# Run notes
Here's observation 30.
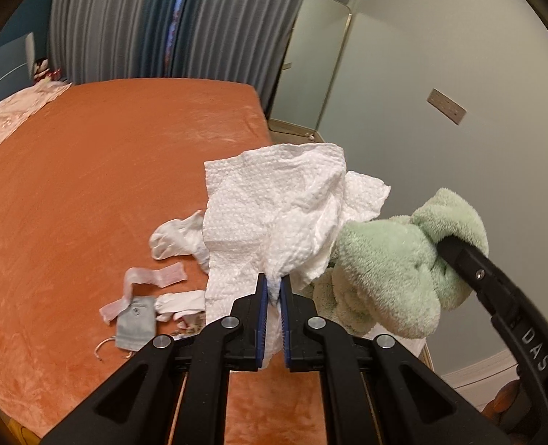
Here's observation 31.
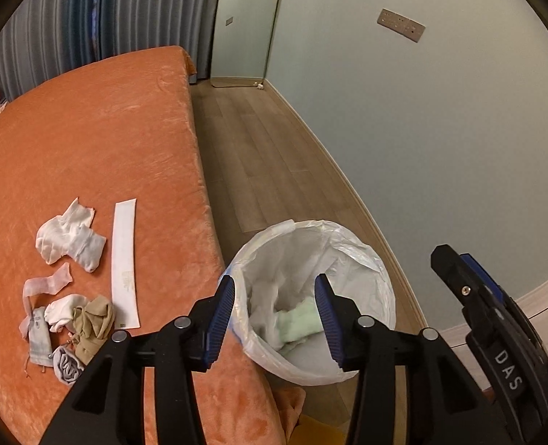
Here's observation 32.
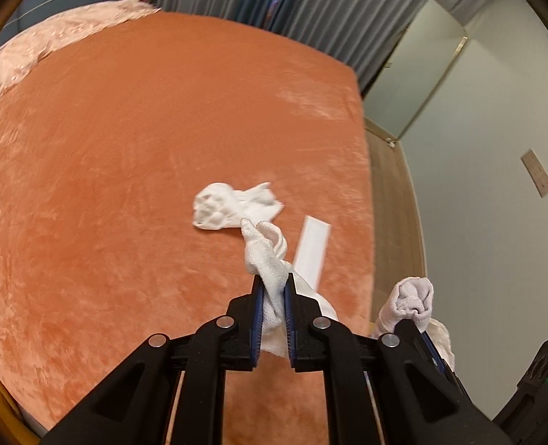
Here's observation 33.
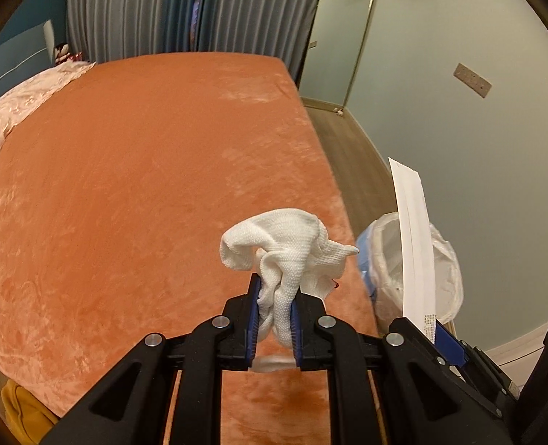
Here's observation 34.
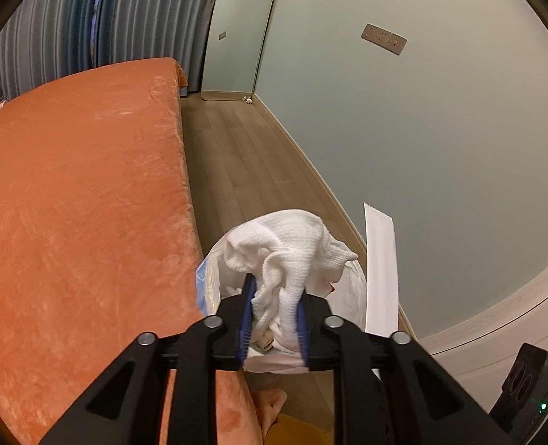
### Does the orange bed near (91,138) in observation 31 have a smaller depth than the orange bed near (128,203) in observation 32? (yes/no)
no

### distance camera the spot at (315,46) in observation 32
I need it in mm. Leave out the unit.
1345

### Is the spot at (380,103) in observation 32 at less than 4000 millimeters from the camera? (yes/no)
yes

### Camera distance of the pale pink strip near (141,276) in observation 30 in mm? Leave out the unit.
321

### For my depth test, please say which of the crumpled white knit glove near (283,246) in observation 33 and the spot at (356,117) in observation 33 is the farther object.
spot at (356,117) in observation 33

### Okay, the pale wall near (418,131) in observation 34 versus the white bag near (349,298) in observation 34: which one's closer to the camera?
white bag

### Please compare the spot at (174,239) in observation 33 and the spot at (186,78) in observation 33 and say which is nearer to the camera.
spot at (174,239) in observation 33

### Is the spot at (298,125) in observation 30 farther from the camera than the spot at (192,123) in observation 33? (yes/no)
yes

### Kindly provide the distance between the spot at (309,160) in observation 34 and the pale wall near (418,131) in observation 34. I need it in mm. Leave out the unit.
739

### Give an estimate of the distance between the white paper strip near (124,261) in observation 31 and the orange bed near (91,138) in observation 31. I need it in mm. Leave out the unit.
394

